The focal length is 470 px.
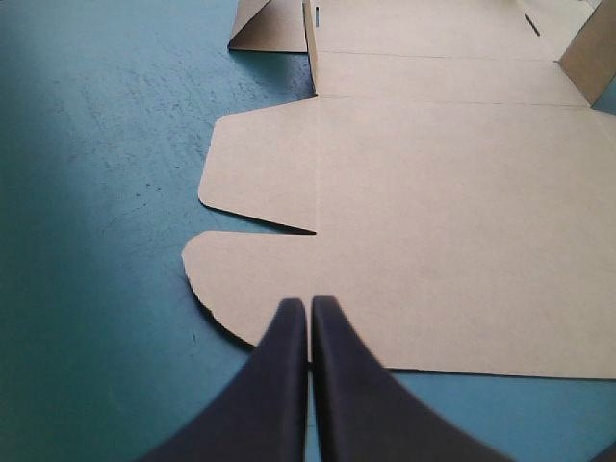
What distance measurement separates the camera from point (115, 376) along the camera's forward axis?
28.6 centimetres

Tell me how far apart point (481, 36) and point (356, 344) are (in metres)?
0.595

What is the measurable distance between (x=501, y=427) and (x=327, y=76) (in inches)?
14.92

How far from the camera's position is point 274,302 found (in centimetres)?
32.3

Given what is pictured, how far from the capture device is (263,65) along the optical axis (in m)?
0.538

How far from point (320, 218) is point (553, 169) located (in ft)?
0.712

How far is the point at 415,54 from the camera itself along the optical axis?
0.562 meters

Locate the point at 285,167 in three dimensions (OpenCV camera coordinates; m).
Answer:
(-0.017, -0.035, 0.418)

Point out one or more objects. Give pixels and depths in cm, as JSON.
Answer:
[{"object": "table", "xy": [88, 192], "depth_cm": 39.2}]

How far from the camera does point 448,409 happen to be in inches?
10.92

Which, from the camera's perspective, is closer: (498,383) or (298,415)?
(298,415)

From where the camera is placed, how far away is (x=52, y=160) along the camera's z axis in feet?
1.376

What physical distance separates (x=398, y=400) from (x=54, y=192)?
15.32 inches

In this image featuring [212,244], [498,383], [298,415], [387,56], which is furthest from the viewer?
[387,56]

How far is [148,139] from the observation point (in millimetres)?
443

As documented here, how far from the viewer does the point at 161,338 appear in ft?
0.997

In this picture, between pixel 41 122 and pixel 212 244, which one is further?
pixel 41 122

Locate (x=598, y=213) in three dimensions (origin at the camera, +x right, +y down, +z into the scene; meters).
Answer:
(0.237, 0.005, 0.388)
